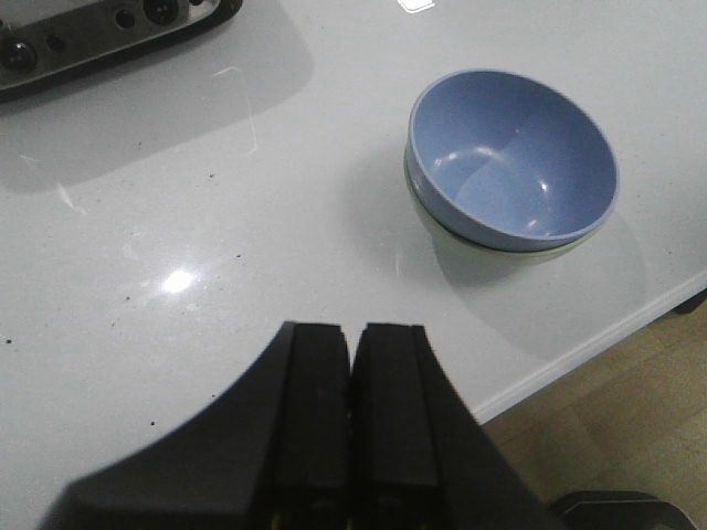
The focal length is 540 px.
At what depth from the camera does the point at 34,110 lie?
0.457 m

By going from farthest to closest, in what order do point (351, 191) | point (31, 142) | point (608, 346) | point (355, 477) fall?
point (31, 142)
point (351, 191)
point (608, 346)
point (355, 477)

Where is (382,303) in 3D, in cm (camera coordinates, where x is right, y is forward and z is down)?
(1.9, 36.3, 4.2)

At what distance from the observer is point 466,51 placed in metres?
0.482

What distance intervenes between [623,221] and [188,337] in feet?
1.027

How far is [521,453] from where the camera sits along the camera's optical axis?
1023 millimetres

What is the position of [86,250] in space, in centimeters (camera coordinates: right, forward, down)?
(-19.1, 38.9, 0.7)

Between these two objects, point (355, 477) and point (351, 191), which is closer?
point (355, 477)

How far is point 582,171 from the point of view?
14.15 inches

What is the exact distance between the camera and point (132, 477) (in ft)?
0.210

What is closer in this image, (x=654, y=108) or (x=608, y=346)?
(x=608, y=346)

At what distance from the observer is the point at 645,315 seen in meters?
0.356

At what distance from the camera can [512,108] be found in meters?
0.384

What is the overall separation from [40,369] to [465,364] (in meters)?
0.269

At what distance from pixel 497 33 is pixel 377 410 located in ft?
1.562

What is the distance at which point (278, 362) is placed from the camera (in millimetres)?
96

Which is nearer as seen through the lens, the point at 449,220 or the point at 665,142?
the point at 449,220

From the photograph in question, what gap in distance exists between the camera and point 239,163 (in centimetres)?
42.4

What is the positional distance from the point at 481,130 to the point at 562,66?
5.36 inches

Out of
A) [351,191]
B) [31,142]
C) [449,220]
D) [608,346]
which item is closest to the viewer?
[449,220]

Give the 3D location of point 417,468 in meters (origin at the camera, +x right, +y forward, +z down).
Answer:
(0.008, 0.073, 0.031)

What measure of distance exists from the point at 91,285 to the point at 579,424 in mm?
964
